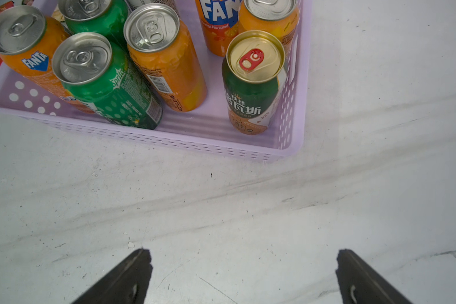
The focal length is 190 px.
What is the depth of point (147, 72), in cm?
20.3
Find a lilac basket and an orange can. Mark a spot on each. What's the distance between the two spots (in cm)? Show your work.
Lilac basket: pixel (202, 130), depth ≈ 28.3 cm
Orange can: pixel (161, 50), depth ≈ 18.4 cm
Difference across the image ≈ 6.4 cm
Depth difference = 28.3 − 18.4 = 9.9 cm
Straight-line distance = √(difference across the image² + depth difference²) = √(6.4² + 9.9²) = 11.8 cm
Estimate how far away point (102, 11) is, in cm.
19.5
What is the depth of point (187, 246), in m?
0.245
